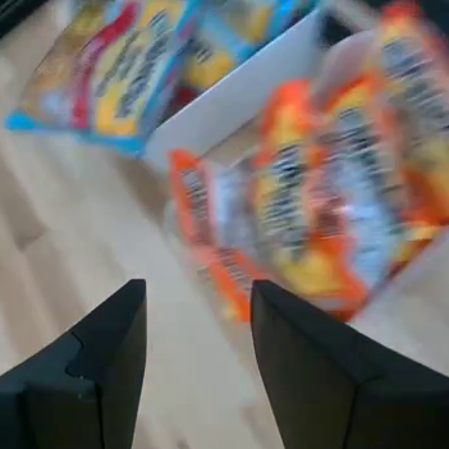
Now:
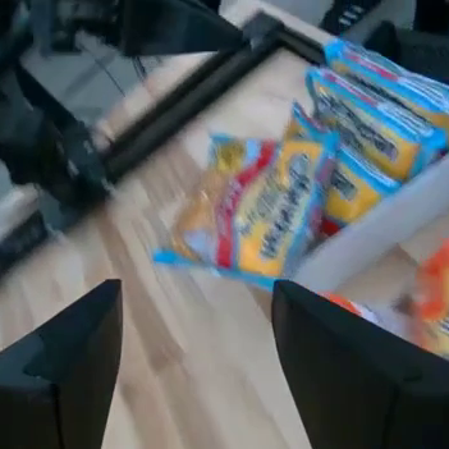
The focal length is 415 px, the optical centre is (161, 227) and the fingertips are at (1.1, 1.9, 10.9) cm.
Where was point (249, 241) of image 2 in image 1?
[105, 101]
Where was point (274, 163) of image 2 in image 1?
[135, 21]
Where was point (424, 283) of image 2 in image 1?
[263, 138]
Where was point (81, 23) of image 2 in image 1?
out of view
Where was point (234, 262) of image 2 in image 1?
[90, 125]
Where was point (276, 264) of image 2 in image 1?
[132, 123]
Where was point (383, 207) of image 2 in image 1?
[235, 70]
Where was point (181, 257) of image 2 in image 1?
[33, 121]
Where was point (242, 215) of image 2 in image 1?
[99, 75]
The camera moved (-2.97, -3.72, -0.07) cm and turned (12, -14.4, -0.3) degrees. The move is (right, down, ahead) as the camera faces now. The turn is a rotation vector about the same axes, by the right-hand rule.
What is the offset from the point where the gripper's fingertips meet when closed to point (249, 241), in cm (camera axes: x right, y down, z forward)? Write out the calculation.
In image 1: (105, 101)
Lens distortion: small
With the camera's turn undone = (105, 101) rotated by (-12, 14.4, 0.3) degrees = (211, 192)
Disparity in y = 192 - 241 = -49 px
Pixels from centre = 192 - 227 = -35 px
Depth = (focal length · move down - pixels from centre · move ahead) / disparity = (415 · (-3.72) - (-35) · (-0.07)) / (-49) = (-1543.8 - 2.45) / (-49) = -1546.25 / (-49) = 31.6 cm
Right of the camera = (x - centre x) · depth / focal length = (249 - 161) · 31.6 / 415 = 6.7 cm
Down from the camera = (y - centre y) · depth / focal length = (241 - 227) · 31.6 / 415 = 1.1 cm
From the fingertips = (right, down, depth) - fingertips = (6.7, 1.1, 31.6) - (1.1, 1.9, 10.9) = (5.6, -0.8, 20.7) cm
Between the fingers? no
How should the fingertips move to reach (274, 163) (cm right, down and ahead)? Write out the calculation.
In image 1: (135, 21)
Lens distortion: small
With the camera's turn undone = (135, 21) rotated by (-12, 14.4, 0.3) degrees = (239, 119)
Disparity in y = 119 - 163 = -44 px
Pixels from centre = 119 - 227 = -108 px
Depth = (focal length · move down - pixels from centre · move ahead) / disparity = (415 · (-3.72) - (-108) · (-0.07)) / (-44) = (-1543.8 - 7.56) / (-44) = -1551.36 / (-44) = 35.3 cm
Right of the camera = (x - centre x) · depth / focal length = (274 - 161) · 35.3 / 415 = 9.6 cm
Down from the camera = (y - centre y) · depth / focal length = (163 - 227) · 35.3 / 415 = -5.4 cm
From the fingertips = (right, down, depth) - fingertips = (9.6, -5.4, 35.3) - (1.1, 1.9, 10.9) = (8.5, -7.3, 24.4) cm
Between the fingers? no
